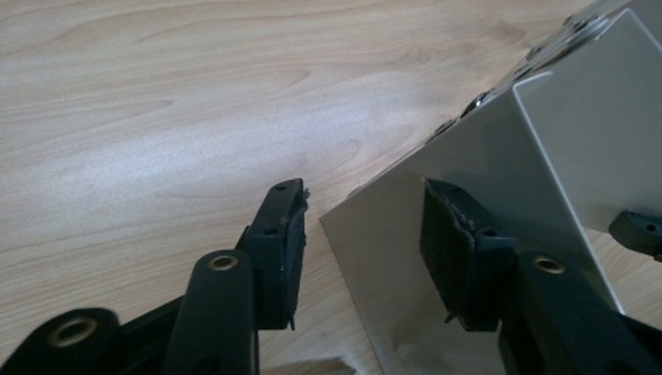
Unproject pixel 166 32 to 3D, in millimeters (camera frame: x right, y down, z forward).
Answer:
(-111, -106, 229)

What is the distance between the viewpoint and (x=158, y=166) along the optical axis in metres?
0.208

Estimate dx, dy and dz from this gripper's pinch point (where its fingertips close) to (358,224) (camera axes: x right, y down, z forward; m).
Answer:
(0.005, 0.014, 0.074)

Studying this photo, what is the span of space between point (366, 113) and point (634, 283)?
281 mm

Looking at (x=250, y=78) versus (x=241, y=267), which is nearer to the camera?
(x=241, y=267)

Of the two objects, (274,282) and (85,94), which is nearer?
(274,282)

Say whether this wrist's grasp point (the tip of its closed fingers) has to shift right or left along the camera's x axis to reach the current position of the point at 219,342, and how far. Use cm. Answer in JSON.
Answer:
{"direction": "left", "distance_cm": 2.8}

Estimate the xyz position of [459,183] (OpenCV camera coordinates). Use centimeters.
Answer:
(3.7, -0.1, 9.6)

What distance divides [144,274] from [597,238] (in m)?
0.355

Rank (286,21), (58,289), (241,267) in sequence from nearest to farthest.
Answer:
(241,267), (58,289), (286,21)

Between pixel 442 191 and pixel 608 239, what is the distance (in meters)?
0.300

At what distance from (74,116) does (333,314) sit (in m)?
0.200

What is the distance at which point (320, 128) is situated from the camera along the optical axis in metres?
0.244

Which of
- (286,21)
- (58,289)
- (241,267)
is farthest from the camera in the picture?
(286,21)

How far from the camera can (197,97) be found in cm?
22.4

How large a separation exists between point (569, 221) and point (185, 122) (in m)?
0.211

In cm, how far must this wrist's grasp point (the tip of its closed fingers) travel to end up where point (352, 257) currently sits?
9.8

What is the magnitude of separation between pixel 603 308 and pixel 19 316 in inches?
9.46

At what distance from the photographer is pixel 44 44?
206 millimetres

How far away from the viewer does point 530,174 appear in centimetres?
7.9

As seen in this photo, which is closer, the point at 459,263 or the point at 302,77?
the point at 459,263

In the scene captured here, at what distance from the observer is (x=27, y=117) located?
0.636 ft

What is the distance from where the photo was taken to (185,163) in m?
0.212

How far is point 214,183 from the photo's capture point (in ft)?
0.704

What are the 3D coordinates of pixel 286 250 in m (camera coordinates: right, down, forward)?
(-0.010, 0.015, 0.080)

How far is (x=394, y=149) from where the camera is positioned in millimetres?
258

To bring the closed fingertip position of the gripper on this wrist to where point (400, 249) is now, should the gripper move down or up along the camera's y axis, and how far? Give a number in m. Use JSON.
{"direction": "down", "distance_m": 0.023}
